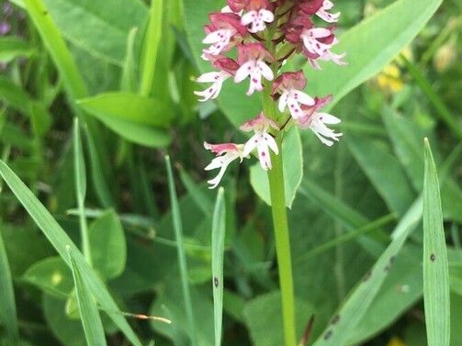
In this image, the depth of the curled grass blade at (433, 284) is roughly 22 centimetres.
In camera coordinates, the green flower stem at (282, 240) has a depth of 24 centimetres.
The range from the camera to the white orchid floret at (261, 139) is 22 centimetres.
